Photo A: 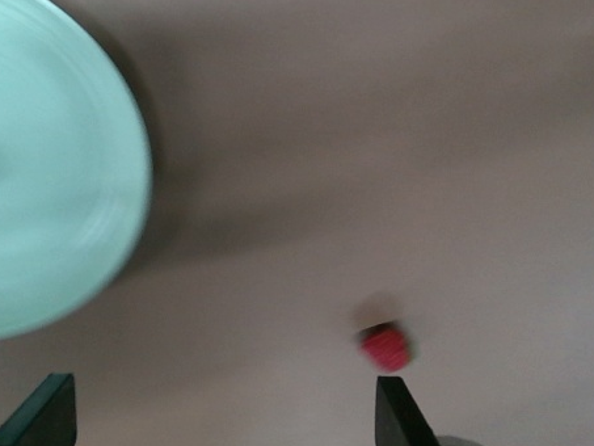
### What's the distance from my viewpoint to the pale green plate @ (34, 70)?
23.3 cm

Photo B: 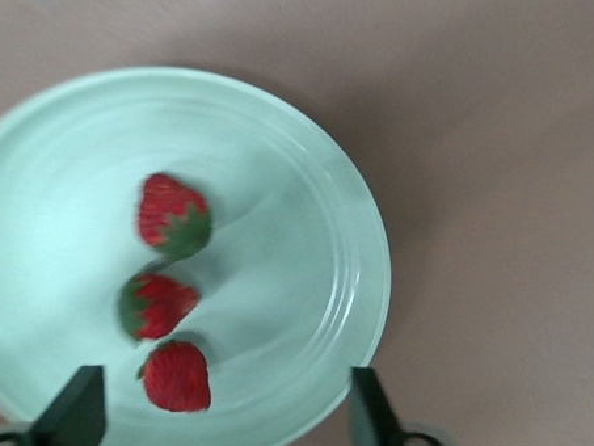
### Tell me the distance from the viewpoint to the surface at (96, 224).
22.8 cm

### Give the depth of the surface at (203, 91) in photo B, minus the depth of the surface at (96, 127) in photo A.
-4.9 cm

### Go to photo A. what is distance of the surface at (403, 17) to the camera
28.0 cm

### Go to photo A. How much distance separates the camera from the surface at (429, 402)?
44.1 cm

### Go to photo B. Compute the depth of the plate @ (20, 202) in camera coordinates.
21.7 cm

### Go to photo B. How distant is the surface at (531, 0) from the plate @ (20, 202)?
24.0 cm

